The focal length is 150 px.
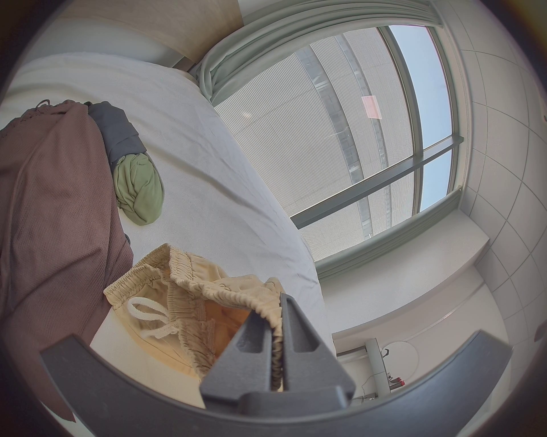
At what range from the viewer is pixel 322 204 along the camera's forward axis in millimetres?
1496

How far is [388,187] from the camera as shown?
1.337 metres

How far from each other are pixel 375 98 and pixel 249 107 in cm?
108.1

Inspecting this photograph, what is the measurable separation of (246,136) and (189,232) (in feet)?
3.393

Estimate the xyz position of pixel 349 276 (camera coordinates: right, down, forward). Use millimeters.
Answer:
(1078, 828, 1881)

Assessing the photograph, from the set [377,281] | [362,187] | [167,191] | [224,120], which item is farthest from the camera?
[377,281]

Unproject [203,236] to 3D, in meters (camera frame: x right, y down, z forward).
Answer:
(-0.168, 0.044, 0.334)

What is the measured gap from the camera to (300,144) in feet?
3.764

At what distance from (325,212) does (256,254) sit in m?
1.105

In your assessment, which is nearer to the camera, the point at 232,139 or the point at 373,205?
the point at 232,139

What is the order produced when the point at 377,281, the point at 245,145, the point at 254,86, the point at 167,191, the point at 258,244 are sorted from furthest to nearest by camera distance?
the point at 377,281
the point at 245,145
the point at 254,86
the point at 258,244
the point at 167,191

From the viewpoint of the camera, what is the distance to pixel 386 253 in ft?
5.783

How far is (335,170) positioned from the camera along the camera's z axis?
4.290 feet

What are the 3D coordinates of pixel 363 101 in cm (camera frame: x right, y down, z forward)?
(76.3, -98.6, 92.0)

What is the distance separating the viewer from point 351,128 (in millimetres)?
1068

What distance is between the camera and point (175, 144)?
353 mm

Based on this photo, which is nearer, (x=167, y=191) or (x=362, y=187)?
(x=167, y=191)

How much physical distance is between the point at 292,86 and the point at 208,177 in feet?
3.272

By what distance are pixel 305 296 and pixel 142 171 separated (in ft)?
2.910

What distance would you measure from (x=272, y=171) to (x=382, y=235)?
5.150ft

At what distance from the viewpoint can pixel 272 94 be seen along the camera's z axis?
88.6 cm

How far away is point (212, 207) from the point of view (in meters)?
0.412
